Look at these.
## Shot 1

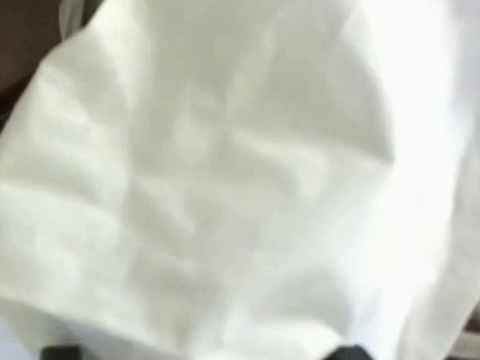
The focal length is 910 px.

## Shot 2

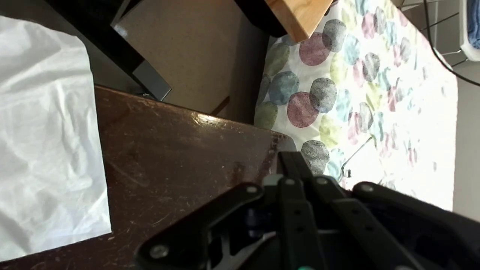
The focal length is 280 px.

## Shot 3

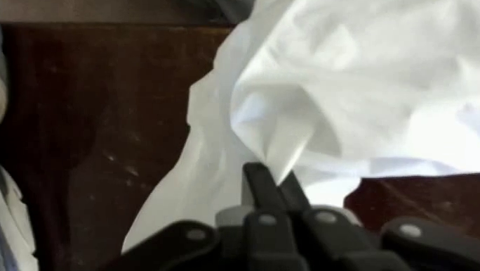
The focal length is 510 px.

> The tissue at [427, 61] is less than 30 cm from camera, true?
Yep
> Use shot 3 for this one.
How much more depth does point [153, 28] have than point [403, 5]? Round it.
11 cm
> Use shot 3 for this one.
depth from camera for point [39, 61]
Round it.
29 cm
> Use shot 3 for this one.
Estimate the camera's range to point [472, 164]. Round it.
17 cm
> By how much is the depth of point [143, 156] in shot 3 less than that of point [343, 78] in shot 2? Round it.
88 cm
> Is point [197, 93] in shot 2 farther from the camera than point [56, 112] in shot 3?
Yep
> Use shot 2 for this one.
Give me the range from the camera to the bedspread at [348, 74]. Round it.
119 cm
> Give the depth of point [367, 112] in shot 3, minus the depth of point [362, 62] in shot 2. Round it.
-110 cm
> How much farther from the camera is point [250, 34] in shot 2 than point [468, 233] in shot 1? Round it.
121 cm
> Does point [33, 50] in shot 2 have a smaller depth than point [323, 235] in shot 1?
Nope
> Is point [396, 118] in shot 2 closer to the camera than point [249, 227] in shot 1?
Nope
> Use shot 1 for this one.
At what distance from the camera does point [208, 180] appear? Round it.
16 cm
